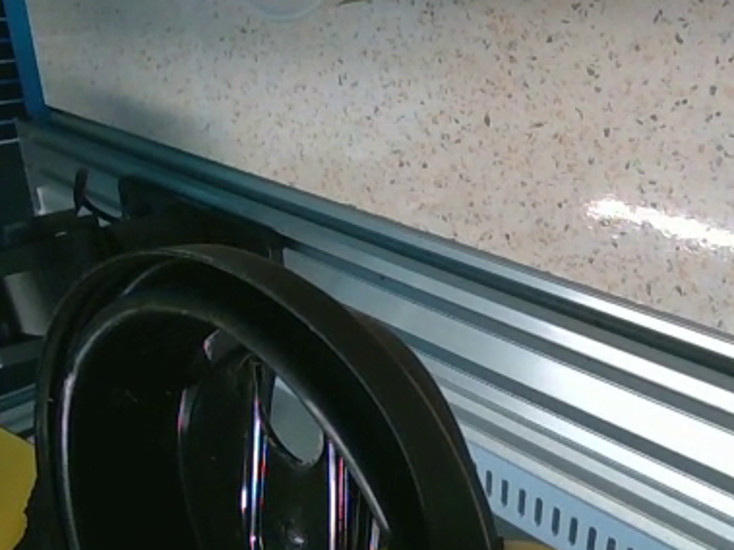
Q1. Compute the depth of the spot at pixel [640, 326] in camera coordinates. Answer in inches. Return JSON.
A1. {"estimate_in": 12.3}

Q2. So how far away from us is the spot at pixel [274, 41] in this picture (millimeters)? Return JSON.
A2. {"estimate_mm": 442}

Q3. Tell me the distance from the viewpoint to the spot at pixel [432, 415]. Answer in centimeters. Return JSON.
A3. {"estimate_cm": 7.6}

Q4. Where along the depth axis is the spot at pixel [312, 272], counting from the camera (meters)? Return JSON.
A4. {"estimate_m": 0.481}

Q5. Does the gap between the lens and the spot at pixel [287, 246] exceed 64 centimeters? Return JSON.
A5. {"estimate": false}

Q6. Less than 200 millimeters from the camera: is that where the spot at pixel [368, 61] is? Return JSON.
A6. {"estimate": false}

